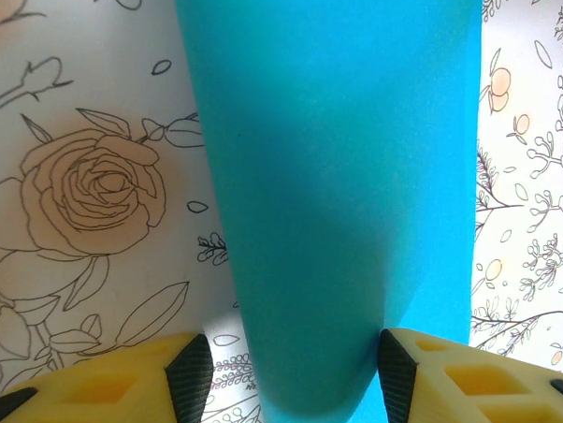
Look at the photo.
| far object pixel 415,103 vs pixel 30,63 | Pixel 415,103 |
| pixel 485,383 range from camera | 0.069 metres |
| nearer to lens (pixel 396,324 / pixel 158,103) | Pixel 158,103 |
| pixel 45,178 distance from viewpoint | 0.069 metres |
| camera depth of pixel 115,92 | 0.070 metres |
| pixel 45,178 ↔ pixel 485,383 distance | 0.093 metres |
